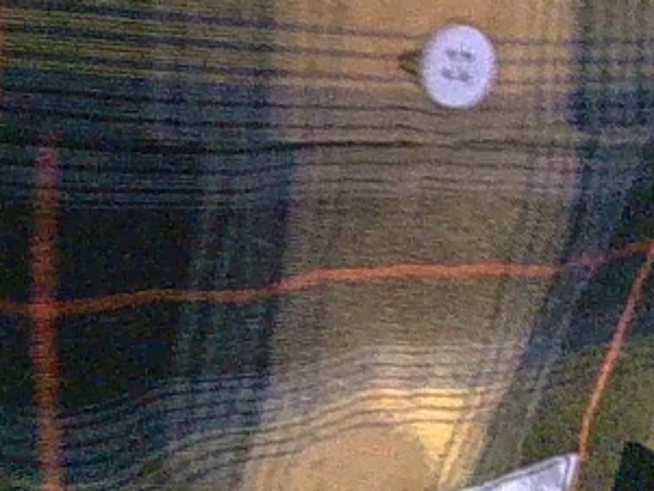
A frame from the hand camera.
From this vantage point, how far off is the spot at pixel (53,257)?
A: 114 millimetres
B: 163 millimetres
A
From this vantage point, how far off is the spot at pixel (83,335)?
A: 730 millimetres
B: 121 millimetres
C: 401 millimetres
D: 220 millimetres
B
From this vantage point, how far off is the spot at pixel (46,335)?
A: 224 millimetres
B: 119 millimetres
B
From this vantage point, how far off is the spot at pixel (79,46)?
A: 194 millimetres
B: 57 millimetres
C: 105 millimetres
C
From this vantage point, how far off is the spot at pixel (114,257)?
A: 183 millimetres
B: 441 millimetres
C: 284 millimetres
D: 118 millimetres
D
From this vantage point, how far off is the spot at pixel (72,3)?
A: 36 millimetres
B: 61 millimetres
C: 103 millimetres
C
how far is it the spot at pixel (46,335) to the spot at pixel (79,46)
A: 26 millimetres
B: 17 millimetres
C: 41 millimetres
C
